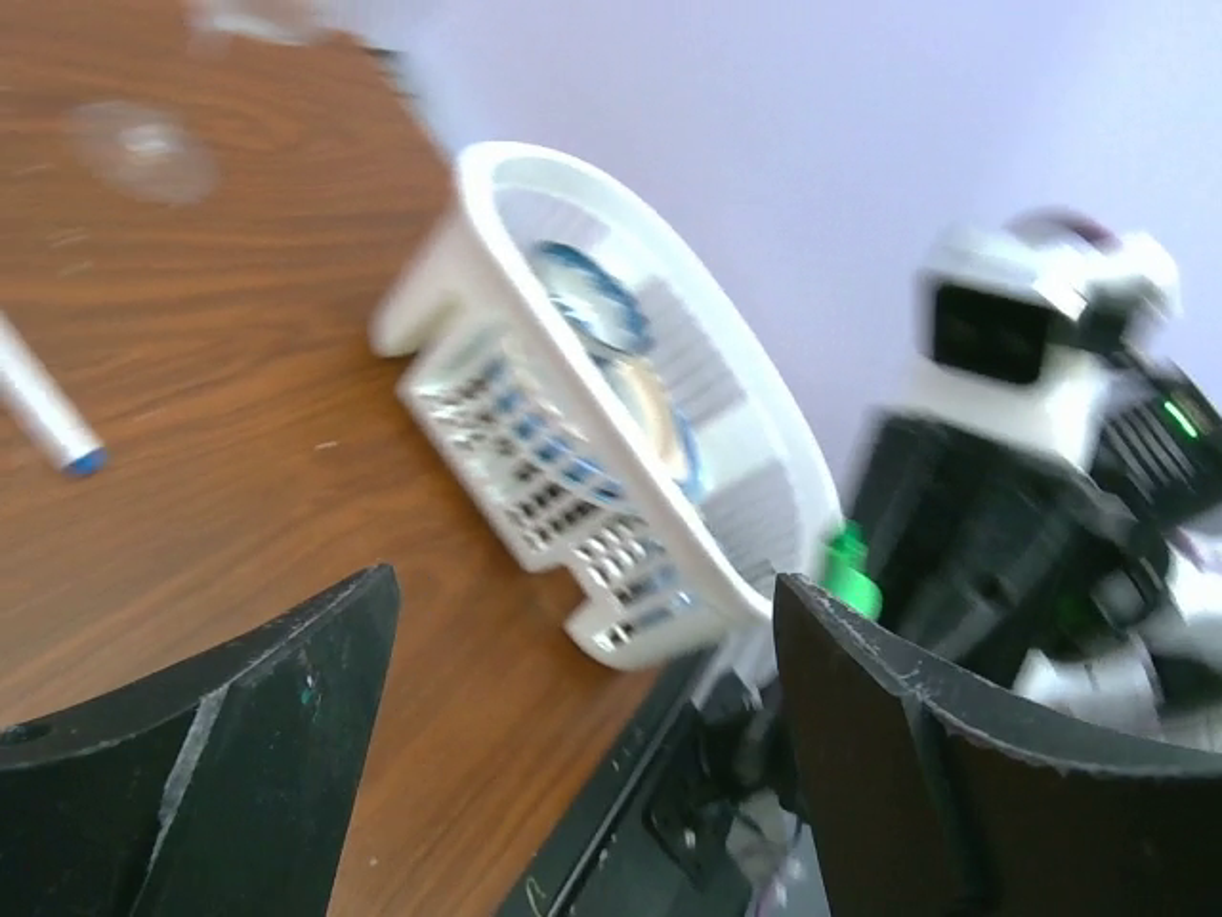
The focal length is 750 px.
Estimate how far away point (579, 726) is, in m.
0.525
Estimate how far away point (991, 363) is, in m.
0.237
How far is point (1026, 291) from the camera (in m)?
0.214
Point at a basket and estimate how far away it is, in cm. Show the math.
Location: (554, 459)
Edges: (456, 195), (761, 625)
Size in pixels = sqrt((761 - 456)**2 + (625 - 195)**2) = 527 px
True size ~ 33.9 cm
Depth = focal length * true size / size in pixels = 750 * 33.9 / 527 = 48.2 cm
